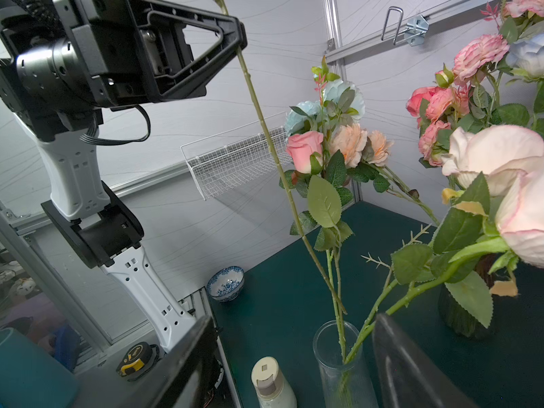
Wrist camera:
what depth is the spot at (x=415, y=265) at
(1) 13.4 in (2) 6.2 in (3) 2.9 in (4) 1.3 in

(2) 6.2 in

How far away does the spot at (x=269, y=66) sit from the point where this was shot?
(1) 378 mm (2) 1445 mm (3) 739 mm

(3) 739 mm

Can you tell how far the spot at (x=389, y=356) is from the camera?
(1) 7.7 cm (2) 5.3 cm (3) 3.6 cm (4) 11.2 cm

(1) 7.7 cm

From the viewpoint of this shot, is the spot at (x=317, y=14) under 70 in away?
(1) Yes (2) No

(1) Yes

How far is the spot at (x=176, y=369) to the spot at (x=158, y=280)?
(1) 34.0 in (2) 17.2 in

(2) 17.2 in

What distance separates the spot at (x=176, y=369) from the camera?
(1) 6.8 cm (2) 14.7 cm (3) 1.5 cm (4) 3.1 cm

(1) 6.8 cm

